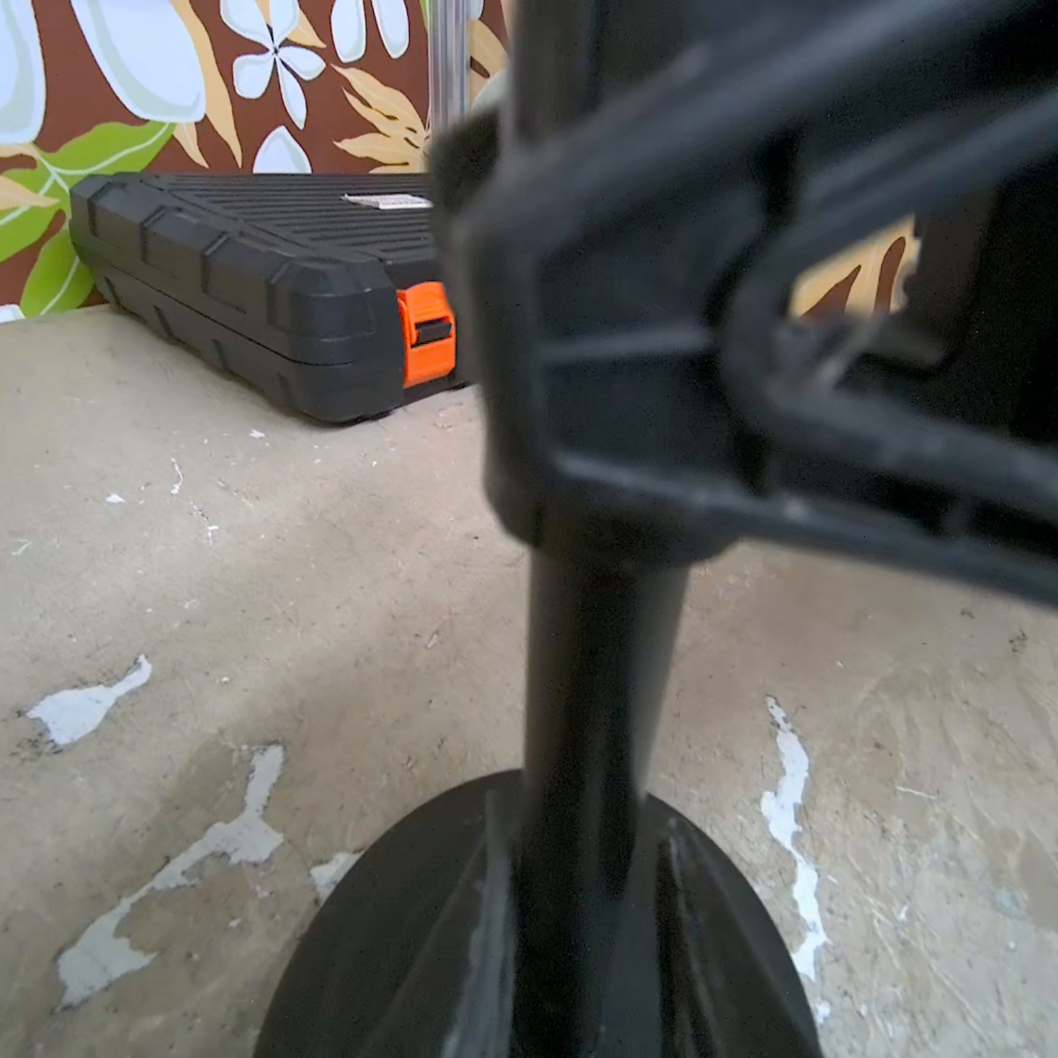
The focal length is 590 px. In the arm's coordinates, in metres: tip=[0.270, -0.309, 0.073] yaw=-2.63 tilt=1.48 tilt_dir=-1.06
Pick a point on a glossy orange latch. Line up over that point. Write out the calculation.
Glossy orange latch: pixel (431, 336)
Going straight down, the gripper lands at: (562, 1035)
Error right in the image ≈ -0.090 m
Error up in the image ≈ 0.280 m
Image right, in the arm's axes = (cos(yaw), sin(yaw)) = (cos(-2.63), sin(-2.63)) = (-0.872, -0.490)
Image up, in the arm's axes = (-sin(yaw), cos(yaw)) = (0.490, -0.872)
Move = error right × image right + error up × image up = -0.090 × (-0.872, -0.490) + 0.280 × (0.490, -0.872) = (0.216, -0.200) m
Target = tip + move = (0.270, -0.309) + (0.216, -0.200) = (0.486, -0.509) m
Length of the move = √(0.216² + (-0.200)²) = 0.294 m
Lined up before the move (within 0.02 m)? 0.294 ≥ 0.02, so no
